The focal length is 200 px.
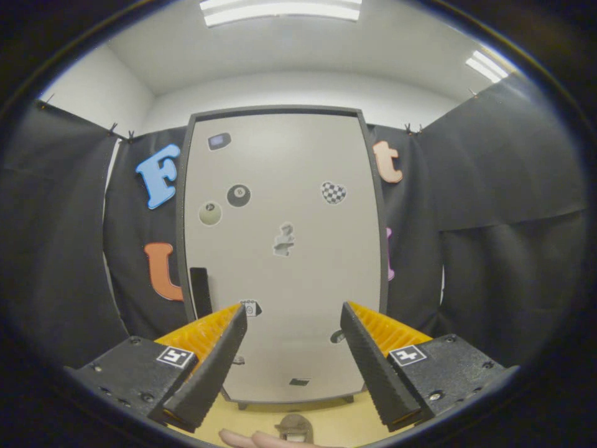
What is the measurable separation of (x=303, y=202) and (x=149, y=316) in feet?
3.12

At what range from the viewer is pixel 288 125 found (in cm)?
37.0

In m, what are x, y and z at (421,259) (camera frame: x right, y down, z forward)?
(0.633, 0.207, 0.872)

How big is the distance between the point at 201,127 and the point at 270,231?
305 mm

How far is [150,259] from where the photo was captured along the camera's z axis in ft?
2.33

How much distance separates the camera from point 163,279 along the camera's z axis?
0.71m

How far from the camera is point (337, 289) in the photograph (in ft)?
1.12

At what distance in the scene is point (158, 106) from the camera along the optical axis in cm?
121.9

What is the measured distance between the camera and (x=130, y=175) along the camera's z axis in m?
0.75

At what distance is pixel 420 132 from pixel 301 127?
103.6 cm

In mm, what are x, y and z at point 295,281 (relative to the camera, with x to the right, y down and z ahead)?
(-5, 114, 335)

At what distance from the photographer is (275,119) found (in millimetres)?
370

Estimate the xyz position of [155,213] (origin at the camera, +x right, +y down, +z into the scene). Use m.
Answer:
(-0.667, -0.061, 0.765)

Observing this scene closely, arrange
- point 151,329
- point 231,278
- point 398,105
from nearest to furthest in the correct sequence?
1. point 231,278
2. point 151,329
3. point 398,105

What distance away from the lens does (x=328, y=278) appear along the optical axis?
343 millimetres

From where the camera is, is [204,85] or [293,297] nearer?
[293,297]

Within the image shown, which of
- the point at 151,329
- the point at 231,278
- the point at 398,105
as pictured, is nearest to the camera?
the point at 231,278

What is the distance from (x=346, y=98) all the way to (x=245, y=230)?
1545 mm

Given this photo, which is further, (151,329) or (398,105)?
(398,105)

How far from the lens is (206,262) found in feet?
1.05

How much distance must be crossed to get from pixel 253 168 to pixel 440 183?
1.03 metres

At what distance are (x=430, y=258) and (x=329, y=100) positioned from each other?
141.4 centimetres

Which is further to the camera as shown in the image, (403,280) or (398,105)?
(398,105)
